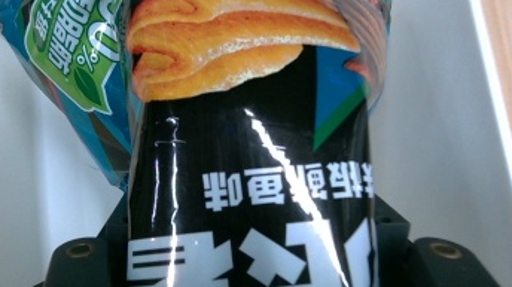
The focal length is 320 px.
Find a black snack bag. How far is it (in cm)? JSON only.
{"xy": [253, 265], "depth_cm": 6.2}
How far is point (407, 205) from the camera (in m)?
0.164
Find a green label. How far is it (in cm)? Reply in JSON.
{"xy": [72, 45], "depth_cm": 8.2}
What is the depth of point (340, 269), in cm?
6.1
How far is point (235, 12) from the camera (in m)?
0.065
